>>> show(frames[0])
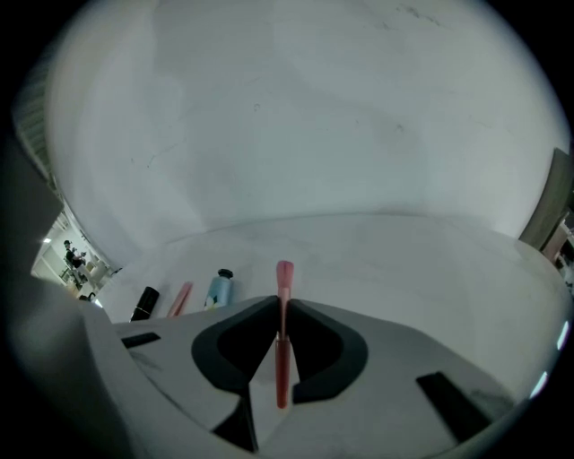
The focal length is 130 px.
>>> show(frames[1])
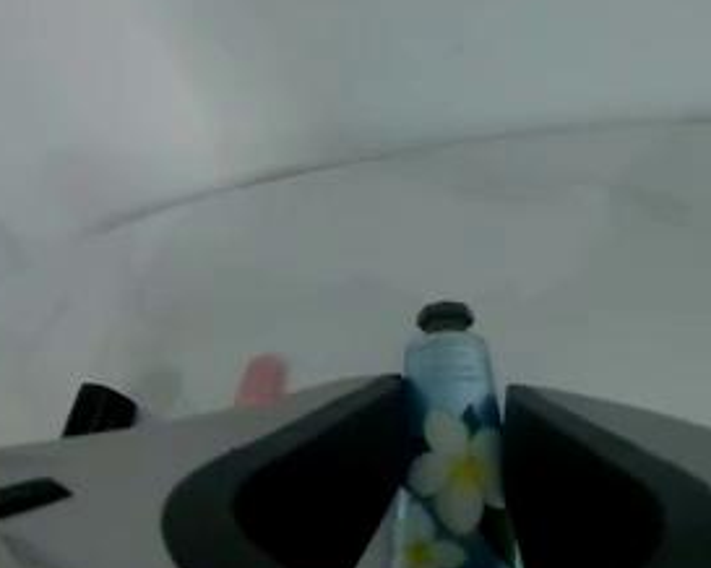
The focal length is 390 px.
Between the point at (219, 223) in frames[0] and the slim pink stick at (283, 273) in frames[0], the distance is 0.195m.
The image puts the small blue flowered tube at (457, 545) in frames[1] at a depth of 0.093m.
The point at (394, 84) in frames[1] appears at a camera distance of 0.181m.
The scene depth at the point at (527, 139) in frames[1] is 0.171m.
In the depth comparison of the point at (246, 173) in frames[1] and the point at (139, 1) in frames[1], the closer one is the point at (139, 1) in frames[1].
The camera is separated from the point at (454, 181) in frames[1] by 0.174m.
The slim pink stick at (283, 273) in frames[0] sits 0.117m from the camera.
